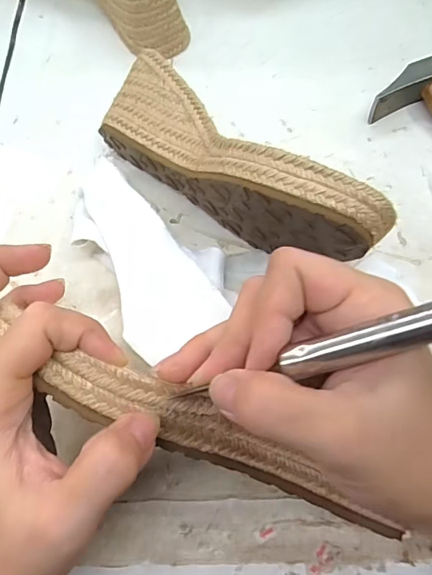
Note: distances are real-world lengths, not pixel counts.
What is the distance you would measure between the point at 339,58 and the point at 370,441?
325mm

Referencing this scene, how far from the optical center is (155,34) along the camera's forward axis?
36.0 centimetres

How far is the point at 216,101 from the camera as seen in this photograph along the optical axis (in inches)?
13.87

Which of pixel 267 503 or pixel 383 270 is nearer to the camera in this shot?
pixel 267 503

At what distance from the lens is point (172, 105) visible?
0.959 feet

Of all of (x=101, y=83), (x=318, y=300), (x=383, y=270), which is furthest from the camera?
(x=101, y=83)

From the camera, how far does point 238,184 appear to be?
0.225m

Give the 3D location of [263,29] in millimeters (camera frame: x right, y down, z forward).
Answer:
(40, -218, 377)

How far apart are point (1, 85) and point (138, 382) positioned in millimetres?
322

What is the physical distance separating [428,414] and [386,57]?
12.43 inches

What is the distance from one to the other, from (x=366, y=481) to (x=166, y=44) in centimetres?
35.8

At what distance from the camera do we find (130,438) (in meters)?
0.160

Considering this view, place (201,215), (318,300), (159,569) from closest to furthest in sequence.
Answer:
(318,300)
(159,569)
(201,215)

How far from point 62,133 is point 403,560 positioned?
358 mm

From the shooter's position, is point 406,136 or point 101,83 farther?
point 101,83

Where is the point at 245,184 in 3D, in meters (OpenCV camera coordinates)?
(0.015, -0.051, 0.222)

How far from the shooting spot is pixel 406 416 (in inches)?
5.59

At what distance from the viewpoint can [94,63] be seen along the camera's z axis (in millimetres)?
379

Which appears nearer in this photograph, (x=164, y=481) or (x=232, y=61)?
(x=164, y=481)

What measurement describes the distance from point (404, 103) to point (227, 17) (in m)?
0.172

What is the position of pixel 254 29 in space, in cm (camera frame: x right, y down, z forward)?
(3.2, -21.9, 37.9)

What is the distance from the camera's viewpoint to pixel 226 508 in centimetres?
23.3

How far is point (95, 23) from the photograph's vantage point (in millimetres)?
400
